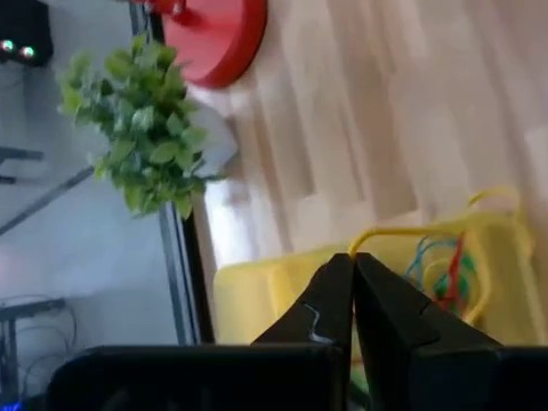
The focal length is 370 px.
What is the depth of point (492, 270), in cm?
26.4
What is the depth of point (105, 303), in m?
2.39
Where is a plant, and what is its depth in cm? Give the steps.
Location: (131, 102)
Edges: (108, 56), (166, 201)
Size in pixels = sqrt((166 - 108)^2 + (201 - 56)^2) = 156 px
Real size: about 13.4 cm
Depth = focal length * real size / size in pixels = 370 * 13.4 / 156 = 31.8 cm
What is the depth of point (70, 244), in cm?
270.6
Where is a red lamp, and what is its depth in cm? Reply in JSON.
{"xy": [212, 27], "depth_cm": 40.8}
